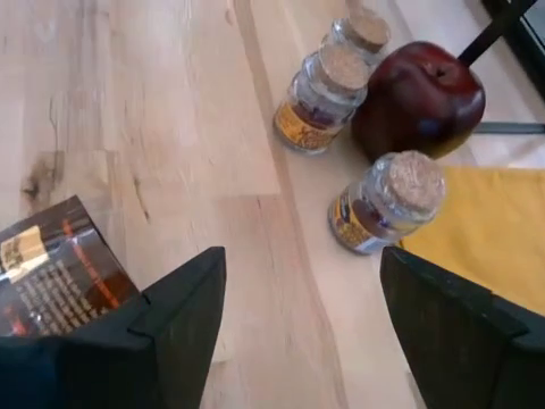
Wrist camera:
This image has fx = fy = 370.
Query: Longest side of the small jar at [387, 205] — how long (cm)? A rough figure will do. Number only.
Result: 6
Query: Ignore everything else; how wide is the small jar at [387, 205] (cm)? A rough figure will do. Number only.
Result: 4
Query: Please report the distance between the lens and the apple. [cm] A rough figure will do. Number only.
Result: 20
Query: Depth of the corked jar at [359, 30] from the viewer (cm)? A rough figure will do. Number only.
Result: 21
